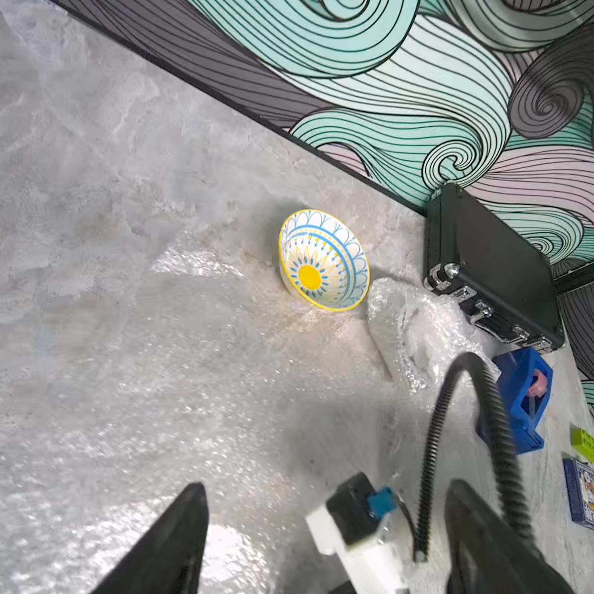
How far ahead, along the approach direction, is the bowl at [324, 265] from the gripper fingers? I need it in inches.
Answer: 13.7 inches.
